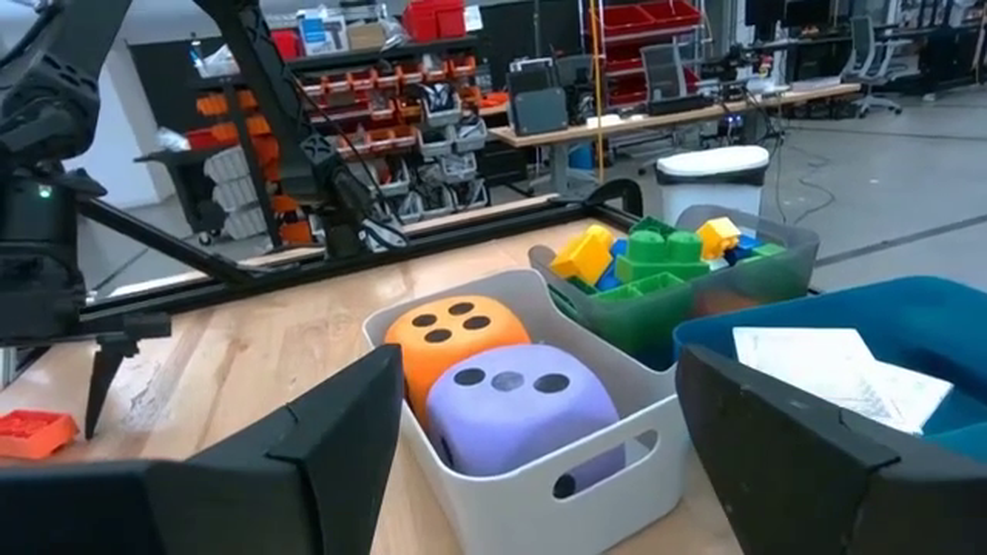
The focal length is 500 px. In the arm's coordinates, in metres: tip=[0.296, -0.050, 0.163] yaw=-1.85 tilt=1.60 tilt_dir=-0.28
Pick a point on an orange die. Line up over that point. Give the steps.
Orange die: at (451, 330)
Where the gripper would land: below the image
Gap right in the image ≈ -0.050 m
Gap up in the image ≈ 0.184 m
Image right, in the arm's axes = (cos(yaw), sin(yaw)) = (cos(-1.85), sin(-1.85)) = (-0.276, -0.961)
Image up, in the arm's axes = (-sin(yaw), cos(yaw)) = (0.961, -0.276)
Move = gap right × image right + gap up × image up = -0.050 × (-0.276, -0.961) + 0.184 × (0.961, -0.276) = (0.191, -0.003) m
Goal = tip + move = (0.296, -0.050) + (0.191, -0.003) = (0.487, -0.053) m
Length of the move = √(0.191² + (-0.003)²) = 0.191 m
Lined up already (within 0.02 m)? 0.191 ≥ 0.02, so no
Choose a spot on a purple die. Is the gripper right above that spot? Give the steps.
Purple die: at (517, 404)
Where the gripper would land: below the image
Gap right in the image ≈ -0.012 m
Gap up in the image ≈ 0.101 m
Image right, in the arm's axes = (cos(yaw), sin(yaw)) = (cos(-1.85), sin(-1.85)) = (-0.276, -0.961)
Image up, in the arm's axes = (-sin(yaw), cos(yaw)) = (0.961, -0.276)
Move = gap right × image right + gap up × image up = -0.012 × (-0.276, -0.961) + 0.101 × (0.961, -0.276) = (0.100, -0.016) m
Goal = tip + move = (0.296, -0.050) + (0.100, -0.016) = (0.396, -0.066) m
Length of the move = √(0.100² + (-0.016)²) = 0.101 m
Lined up (within 0.02 m)? 0.101 ≥ 0.02, so no
